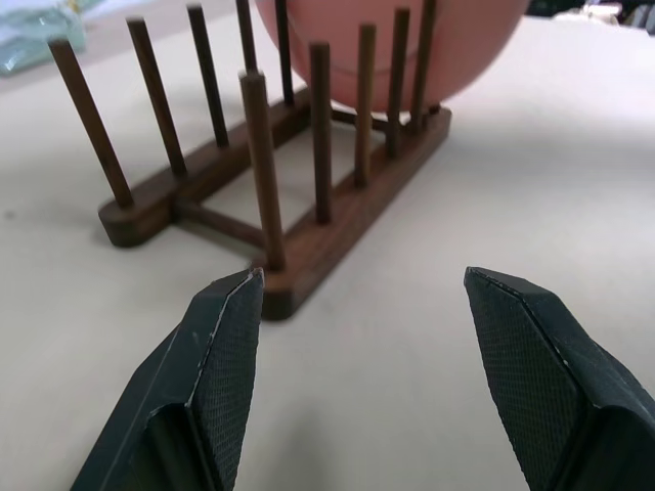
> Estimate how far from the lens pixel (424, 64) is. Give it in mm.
234 mm
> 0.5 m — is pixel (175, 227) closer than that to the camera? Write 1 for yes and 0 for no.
1
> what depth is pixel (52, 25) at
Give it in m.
0.459 m
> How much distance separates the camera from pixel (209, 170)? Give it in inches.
9.1 in
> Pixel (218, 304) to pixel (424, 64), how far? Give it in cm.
21.1 cm
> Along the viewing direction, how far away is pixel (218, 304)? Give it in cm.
7.6 cm
